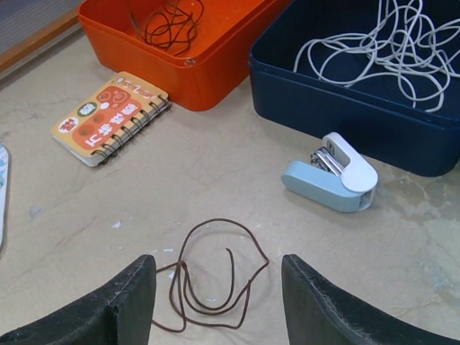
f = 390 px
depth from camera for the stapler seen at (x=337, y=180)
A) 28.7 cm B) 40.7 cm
A)
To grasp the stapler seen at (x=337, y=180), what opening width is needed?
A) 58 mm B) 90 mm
A)
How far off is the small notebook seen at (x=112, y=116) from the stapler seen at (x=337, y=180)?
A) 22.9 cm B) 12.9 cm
A)
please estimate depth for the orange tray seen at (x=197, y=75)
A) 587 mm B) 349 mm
B)
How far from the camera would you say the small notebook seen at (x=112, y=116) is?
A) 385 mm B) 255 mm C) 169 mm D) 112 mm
A)
